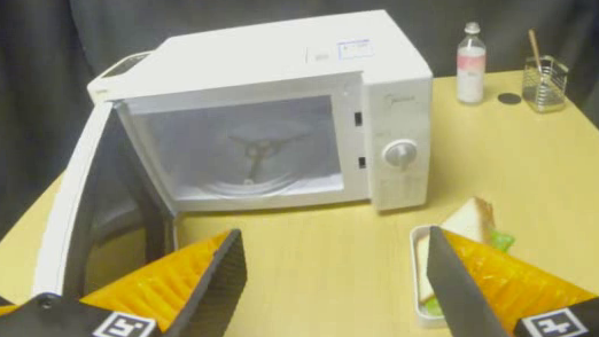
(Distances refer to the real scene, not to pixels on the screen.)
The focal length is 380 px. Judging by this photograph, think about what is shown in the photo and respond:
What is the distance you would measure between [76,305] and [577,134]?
2.549 ft

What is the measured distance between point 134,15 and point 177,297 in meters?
0.918

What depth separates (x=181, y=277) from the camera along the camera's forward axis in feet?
0.392

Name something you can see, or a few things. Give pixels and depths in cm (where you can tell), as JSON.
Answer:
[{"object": "microwave", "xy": [290, 120]}, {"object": "sandwich", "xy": [468, 224], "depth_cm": 36.9}]

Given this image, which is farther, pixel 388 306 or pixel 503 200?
pixel 503 200

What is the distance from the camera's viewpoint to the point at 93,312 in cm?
8.5

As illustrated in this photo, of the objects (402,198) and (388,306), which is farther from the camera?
(402,198)

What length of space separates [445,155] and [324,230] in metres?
0.268

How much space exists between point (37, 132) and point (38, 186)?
0.179m

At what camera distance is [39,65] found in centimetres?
76.4

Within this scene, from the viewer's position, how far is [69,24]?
791 millimetres

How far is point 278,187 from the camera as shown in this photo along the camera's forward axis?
575 millimetres

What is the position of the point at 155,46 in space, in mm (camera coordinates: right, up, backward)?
(-382, 336, -854)

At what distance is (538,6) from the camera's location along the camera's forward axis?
0.637 metres

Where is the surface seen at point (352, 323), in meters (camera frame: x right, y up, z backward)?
(0.057, -0.221, -0.413)

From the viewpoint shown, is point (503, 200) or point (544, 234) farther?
point (503, 200)

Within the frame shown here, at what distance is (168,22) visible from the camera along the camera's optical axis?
0.803 m

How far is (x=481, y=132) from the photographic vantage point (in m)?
0.647
